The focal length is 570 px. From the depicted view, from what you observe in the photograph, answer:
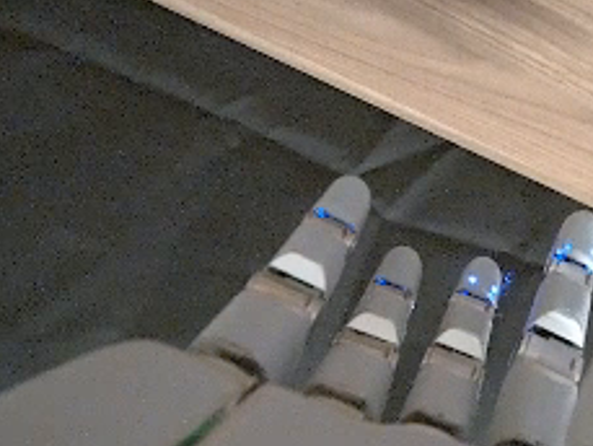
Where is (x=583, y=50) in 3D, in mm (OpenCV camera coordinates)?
(127, -73, 239)

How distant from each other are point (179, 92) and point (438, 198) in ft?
0.545

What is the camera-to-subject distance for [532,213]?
1.116 ft

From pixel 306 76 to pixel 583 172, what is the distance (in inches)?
7.21

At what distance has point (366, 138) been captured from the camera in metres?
0.371

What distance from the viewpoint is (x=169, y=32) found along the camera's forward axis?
1.337 feet

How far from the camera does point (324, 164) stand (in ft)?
1.206

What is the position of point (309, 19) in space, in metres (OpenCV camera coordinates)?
(0.012, -0.101, 0.336)

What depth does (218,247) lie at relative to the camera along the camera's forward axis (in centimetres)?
35.8

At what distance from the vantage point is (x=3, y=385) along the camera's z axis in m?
0.347

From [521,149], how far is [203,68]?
20.1 centimetres

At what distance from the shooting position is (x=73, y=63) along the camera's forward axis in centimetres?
40.6

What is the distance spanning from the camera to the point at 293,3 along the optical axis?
0.333 m

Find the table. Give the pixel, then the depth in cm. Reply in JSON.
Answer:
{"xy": [436, 14], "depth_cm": 27.5}

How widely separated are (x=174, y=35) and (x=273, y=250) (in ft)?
0.467
